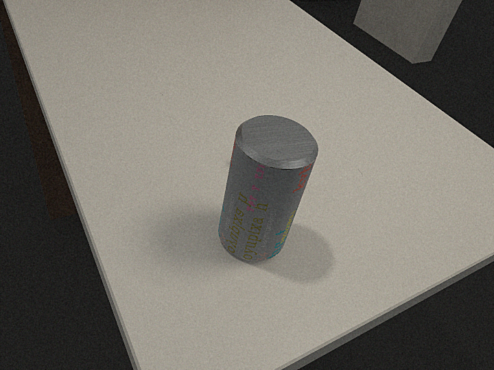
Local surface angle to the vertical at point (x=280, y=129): 90 degrees
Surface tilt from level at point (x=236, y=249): 90 degrees
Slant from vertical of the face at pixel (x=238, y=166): 0 degrees
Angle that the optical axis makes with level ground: 43 degrees
